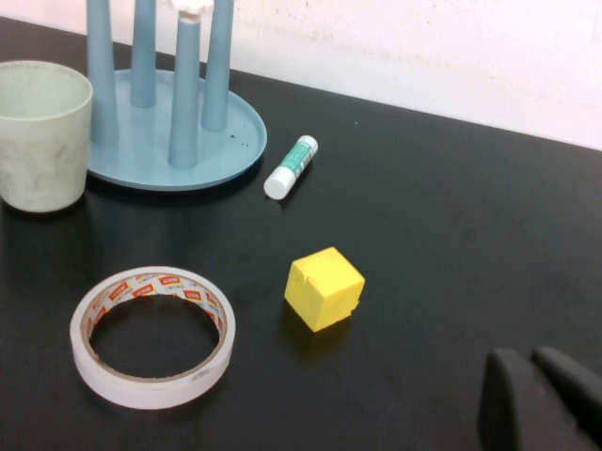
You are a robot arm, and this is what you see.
Operator: What's the depth to pixel (19, 331)?
Robot: 0.363 m
Operator: between pixel (38, 89) and pixel (327, 182) which is further from camera
Robot: Pixel (327, 182)
Operator: What depth does the camera see pixel (139, 372) at?
Robot: 0.354 m
Operator: which of pixel (109, 416) and pixel (134, 261) does the camera see from farther away
Robot: Pixel (134, 261)
Operator: Can you tell how far pixel (348, 44) is from the camera?
Robot: 0.710 m
